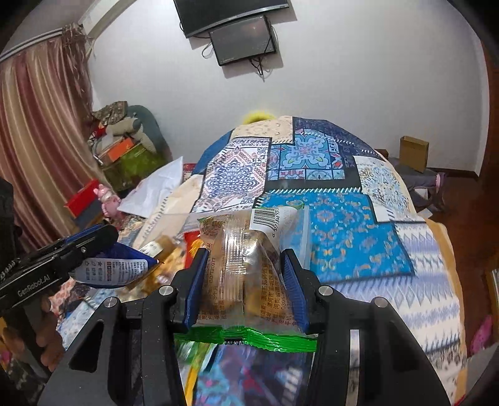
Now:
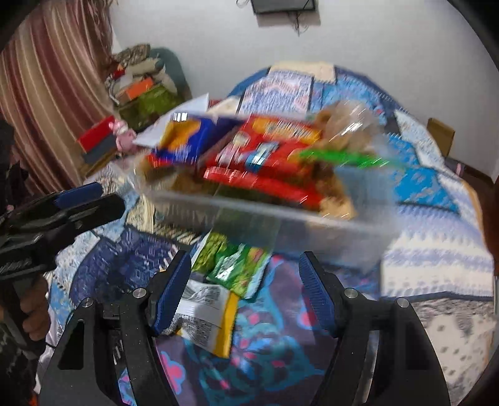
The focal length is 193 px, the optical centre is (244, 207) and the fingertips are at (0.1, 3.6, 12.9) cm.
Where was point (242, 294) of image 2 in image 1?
[198, 368]
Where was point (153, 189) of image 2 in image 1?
[131, 291]
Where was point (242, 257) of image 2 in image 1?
[196, 343]
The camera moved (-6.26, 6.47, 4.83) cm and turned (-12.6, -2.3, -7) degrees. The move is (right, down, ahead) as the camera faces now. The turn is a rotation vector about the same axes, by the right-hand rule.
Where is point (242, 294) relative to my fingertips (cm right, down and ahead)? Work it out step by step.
In image 1: (198, 368)
Lens distortion: too large to triangulate
Estimated depth ≈ 14.5 cm
Right of the camera ≈ -0.2 cm
Down from the camera ≈ 7.0 cm
Offset = (right, down, depth) − fingertips = (-0.2, 7.0, 14.5) − (0.1, 3.6, 12.9) = (-0.3, 3.4, 1.6) cm
If I closed now, would that point be between the fingertips? no
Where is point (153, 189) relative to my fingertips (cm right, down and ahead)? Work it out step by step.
In image 1: (131, 291)
Lens distortion: too large to triangulate
Estimated depth ≈ 18.4 cm
Right of the camera ≈ -9.3 cm
Down from the camera ≈ -1.8 cm
Offset = (right, down, depth) − fingertips = (-9.3, -1.8, 18.4) − (0.1, 3.6, 12.9) = (-9.4, -5.4, 5.5) cm
If I closed now, would that point be between the fingertips? no
